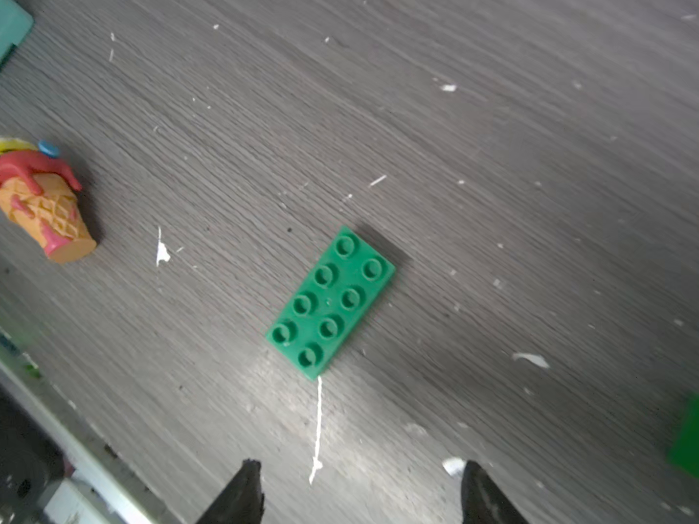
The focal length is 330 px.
Q1. how far are the fingertips from the flat green plate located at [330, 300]?
A1. 7.4 cm

